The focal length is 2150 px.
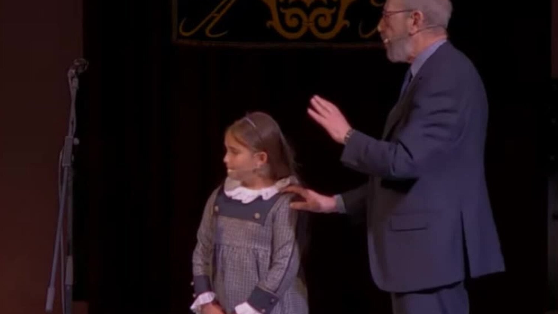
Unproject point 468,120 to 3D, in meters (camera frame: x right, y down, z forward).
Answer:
(0.45, -0.09, 5.13)

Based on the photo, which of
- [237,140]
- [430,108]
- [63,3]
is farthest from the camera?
[63,3]

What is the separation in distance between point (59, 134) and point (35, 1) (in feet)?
2.09

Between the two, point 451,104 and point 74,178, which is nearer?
point 451,104

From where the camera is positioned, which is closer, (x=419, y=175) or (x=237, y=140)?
(x=419, y=175)

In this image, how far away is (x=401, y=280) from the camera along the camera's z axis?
17.0 ft

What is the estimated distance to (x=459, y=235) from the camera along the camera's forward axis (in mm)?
5174

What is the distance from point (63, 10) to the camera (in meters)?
10.0

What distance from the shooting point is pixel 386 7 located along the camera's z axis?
17.5 ft

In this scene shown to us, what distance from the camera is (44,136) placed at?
10.1m

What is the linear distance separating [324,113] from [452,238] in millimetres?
433

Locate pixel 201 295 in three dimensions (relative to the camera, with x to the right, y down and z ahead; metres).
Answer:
(-0.22, 0.39, 6.04)

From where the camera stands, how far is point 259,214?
601 centimetres

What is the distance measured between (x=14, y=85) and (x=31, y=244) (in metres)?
0.76

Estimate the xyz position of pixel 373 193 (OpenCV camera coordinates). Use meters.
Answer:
(0.24, 0.09, 5.38)

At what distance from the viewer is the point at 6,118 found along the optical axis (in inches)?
394

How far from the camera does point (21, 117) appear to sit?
10041mm

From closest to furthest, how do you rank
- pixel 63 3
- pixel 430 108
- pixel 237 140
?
pixel 430 108
pixel 237 140
pixel 63 3

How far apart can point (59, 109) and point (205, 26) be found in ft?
2.70

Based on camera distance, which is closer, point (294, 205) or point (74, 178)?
point (294, 205)

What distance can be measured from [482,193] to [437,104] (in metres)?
0.34

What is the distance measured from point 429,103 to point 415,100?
63 mm

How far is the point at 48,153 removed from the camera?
398 inches
